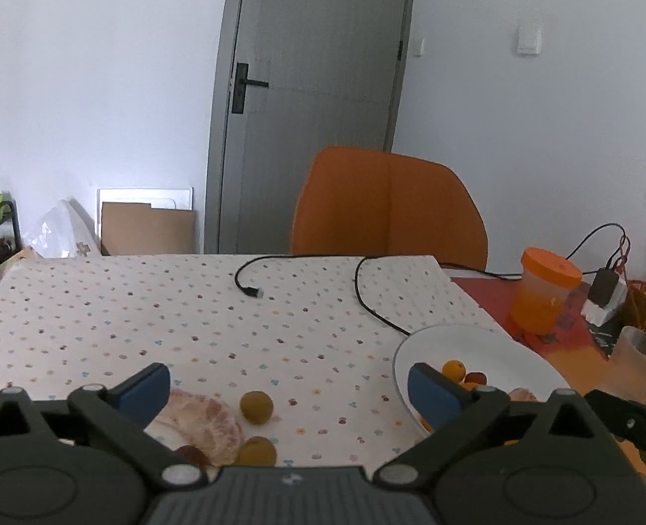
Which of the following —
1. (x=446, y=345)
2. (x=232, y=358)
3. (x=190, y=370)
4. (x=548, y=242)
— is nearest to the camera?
(x=190, y=370)

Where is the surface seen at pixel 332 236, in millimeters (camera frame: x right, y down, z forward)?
(18, -51, 736)

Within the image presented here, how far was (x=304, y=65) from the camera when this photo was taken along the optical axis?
1.518 metres

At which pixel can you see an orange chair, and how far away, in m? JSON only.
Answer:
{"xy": [389, 205], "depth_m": 0.827}

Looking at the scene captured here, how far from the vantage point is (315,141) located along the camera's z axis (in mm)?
1685

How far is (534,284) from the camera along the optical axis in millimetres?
472

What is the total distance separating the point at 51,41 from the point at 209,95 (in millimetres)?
827

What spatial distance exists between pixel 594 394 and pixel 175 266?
1.623ft

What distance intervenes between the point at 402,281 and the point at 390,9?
1.597 m

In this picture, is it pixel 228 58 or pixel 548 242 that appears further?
pixel 228 58

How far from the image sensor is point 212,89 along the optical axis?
145.8 cm

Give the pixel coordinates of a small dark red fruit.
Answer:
[193, 455]

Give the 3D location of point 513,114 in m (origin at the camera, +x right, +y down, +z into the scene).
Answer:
(0.630, -0.487, 1.032)

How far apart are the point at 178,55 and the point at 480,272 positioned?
1.462 m

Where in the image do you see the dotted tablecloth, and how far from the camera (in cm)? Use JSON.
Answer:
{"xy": [195, 315], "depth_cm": 39.6}

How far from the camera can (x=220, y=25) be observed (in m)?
1.337

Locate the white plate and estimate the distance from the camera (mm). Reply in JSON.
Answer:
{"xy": [469, 345], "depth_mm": 384}

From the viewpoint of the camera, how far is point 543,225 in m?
0.961

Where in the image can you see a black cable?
(357, 288)

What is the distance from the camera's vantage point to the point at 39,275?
401mm

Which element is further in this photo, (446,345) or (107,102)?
(107,102)

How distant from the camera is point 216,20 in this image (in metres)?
1.323
